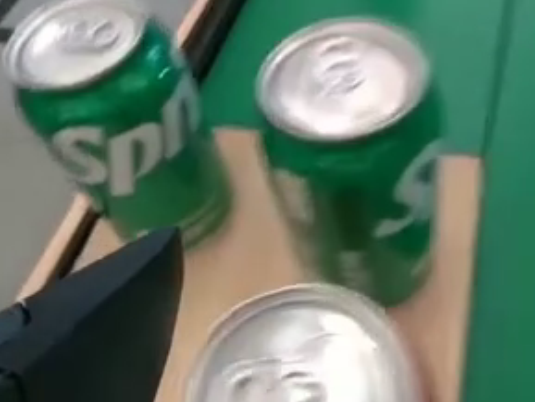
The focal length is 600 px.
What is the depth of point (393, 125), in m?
0.18
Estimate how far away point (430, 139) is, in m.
0.19
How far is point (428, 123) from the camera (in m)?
0.19
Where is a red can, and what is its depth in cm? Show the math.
Pixel: (302, 389)
Opposite edges: (187, 379), (419, 379)
Span in the image = 419 - 187 = 232 px
Real span ~ 5.5 cm
Distance from the camera = focal length * real span / span in the image = 600 * 5.5 / 232 = 14.2 cm
